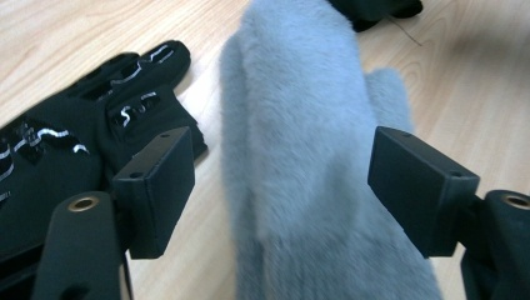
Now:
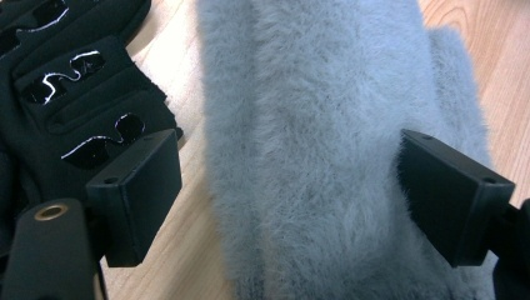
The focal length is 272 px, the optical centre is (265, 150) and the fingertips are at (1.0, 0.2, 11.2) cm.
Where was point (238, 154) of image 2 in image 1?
[241, 158]
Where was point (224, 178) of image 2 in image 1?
[232, 172]
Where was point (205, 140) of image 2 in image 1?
[222, 151]
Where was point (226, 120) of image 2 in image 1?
[235, 137]
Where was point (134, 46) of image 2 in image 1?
[178, 90]
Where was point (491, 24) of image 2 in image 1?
[442, 74]
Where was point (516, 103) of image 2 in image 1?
[462, 131]
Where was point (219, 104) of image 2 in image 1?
[231, 127]
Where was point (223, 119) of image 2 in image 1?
[233, 136]
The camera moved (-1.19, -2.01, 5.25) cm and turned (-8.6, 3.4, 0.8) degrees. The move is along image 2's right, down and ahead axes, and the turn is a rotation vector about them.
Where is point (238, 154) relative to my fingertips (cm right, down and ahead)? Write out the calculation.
In image 1: (241, 158)
Lens distortion: small
Corrected for the turn = (241, 158) rotated by (8.6, -3.4, -0.8) degrees = (224, 117)
Disparity in y = 117 − 154 = -37 px
Pixels from centre = 117 − 150 = -33 px
Depth = (focal length × move down − pixels from centre × move ahead) / disparity = (272 × (-2.01) − (-33) × 5.25) / (-37) = (-546.72 − (-173.25)) / (-37) = -373.47 / (-37) = 10.1 cm
Right of the camera = (x − centre x) × depth / focal length = (238 − 265) × 10.1 / 272 = -1.0 cm
Down from the camera = (y − centre y) × depth / focal length = (154 − 150) × 10.1 / 272 = 0.1 cm
Offset = (right, down, depth) − fingertips = (-1.0, 0.1, 10.1) − (1.0, 0.2, 11.2) = (-2.0, -0.1, -1.1) cm
Between the fingers? yes
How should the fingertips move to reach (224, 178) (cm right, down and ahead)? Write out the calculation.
In image 1: (232, 172)
Lens distortion: small
Corrected for the turn = (232, 172) rotated by (8.6, -3.4, -0.8) degrees = (216, 132)
Disparity in y = 132 − 178 = -46 px
Pixels from centre = 132 − 150 = -18 px
Depth = (focal length × move down − pixels from centre × move ahead) / disparity = (272 × (-2.01) − (-18) × 5.25) / (-46) = (-546.72 − (-94.5)) / (-46) = -452.22 / (-46) = 9.8 cm
Right of the camera = (x − centre x) × depth / focal length = (224 − 265) × 9.8 / 272 = -1.5 cm
Down from the camera = (y − centre y) × depth / focal length = (178 − 150) × 9.8 / 272 = 1.0 cm
Offset = (right, down, depth) − fingertips = (-1.5, 1.0, 9.8) − (1.0, 0.2, 11.2) = (-2.5, 0.8, -1.4) cm
Between the fingers? maybe
